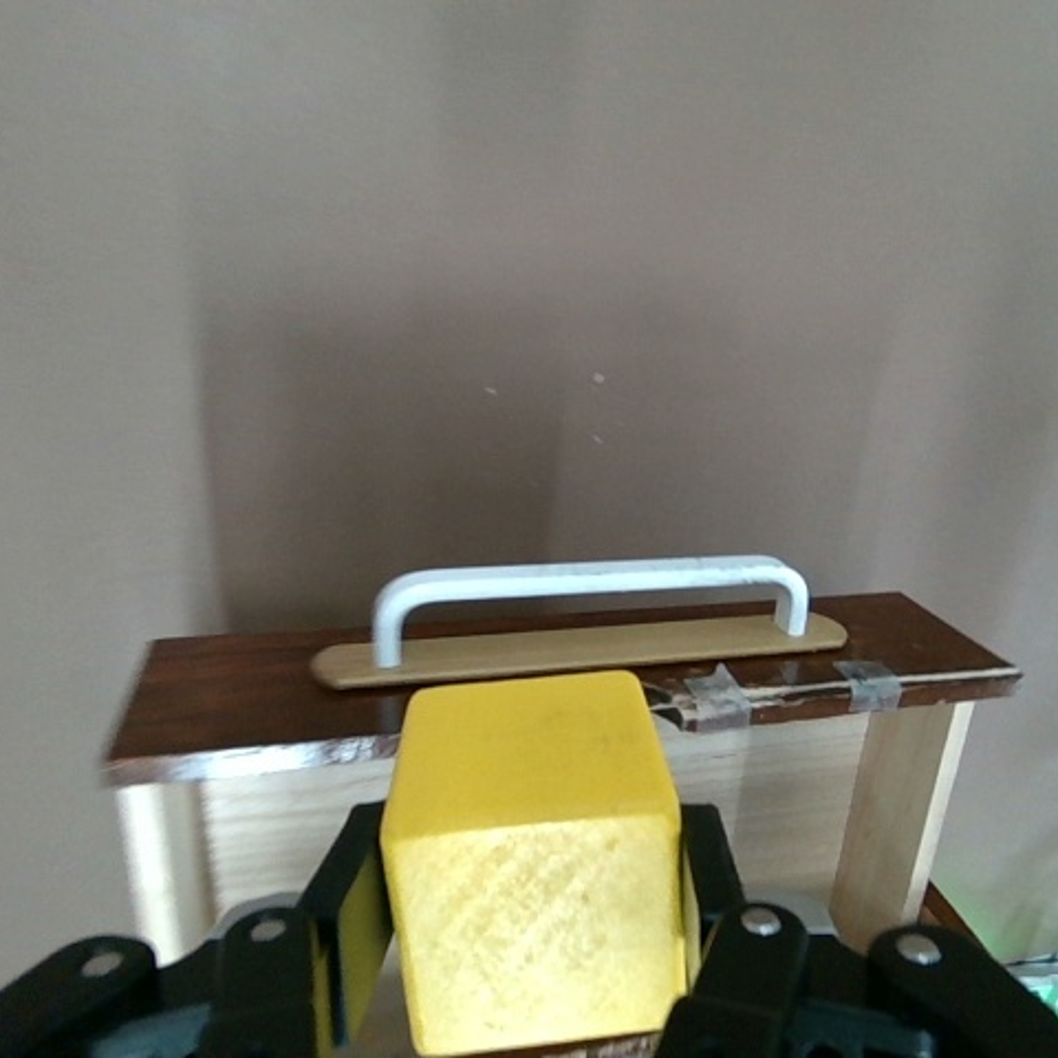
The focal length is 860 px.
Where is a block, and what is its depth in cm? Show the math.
Pixel: (530, 832)
Edges: (390, 877), (676, 844)
Size in pixels = √((676 − 390)² + (877 − 844)²) = 288 px
True size ≈ 4.8 cm
Depth = focal length × true size / size in pixels = 860 × 4.8 / 288 = 14.3 cm
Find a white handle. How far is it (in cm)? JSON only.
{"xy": [642, 574], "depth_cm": 30.9}
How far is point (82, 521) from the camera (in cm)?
38.7
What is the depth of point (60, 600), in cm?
39.8
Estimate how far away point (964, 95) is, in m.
0.428
